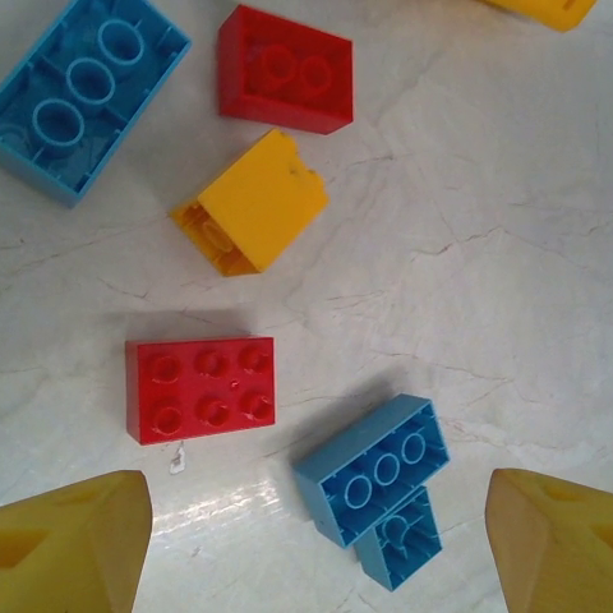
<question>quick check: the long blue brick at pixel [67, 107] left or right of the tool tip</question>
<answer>left</answer>
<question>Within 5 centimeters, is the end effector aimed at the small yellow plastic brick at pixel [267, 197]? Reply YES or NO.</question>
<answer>YES</answer>
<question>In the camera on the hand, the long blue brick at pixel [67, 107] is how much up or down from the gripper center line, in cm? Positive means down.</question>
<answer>-6.2</answer>
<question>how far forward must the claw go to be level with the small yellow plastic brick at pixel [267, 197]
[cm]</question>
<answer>9.5</answer>
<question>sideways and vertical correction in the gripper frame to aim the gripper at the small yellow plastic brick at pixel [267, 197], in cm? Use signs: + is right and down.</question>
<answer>-1.5, -3.3</answer>
